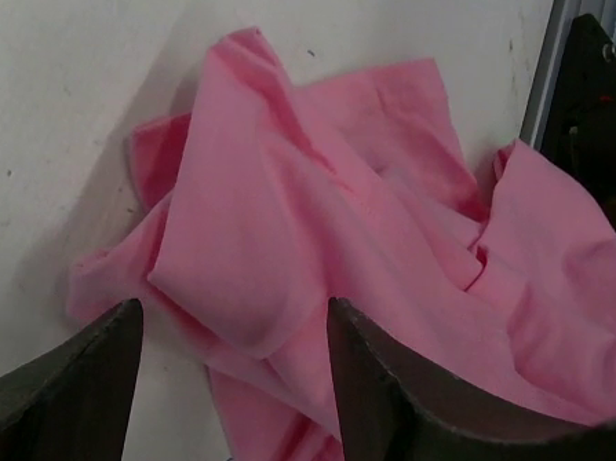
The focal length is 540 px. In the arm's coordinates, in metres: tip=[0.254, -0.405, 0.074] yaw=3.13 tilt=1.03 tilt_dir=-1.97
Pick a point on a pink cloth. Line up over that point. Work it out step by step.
Pink cloth: at (291, 198)
Going straight down, the gripper lands at: (194, 295)
Gap right in the image ≈ 0.038 m
Gap up in the image ≈ 0.033 m
Image right, in the arm's axes = (cos(yaw), sin(yaw)) = (cos(3.13), sin(3.13)) = (-1.000, 0.012)
Image up, in the arm's axes = (-sin(yaw), cos(yaw)) = (-0.012, -1.000)
Move = gap right * image right + gap up * image up = 0.038 * (-1.000, 0.012) + 0.033 * (-0.012, -1.000) = (-0.038, -0.033) m
Goal = tip + move = (0.254, -0.405) + (-0.038, -0.033) = (0.216, -0.438) m
Length of the move = sqrt((-0.038)^2 + (-0.033)^2) = 0.050 m
Lined up before the move (within 0.02 m)? 0.050 >= 0.02, so no
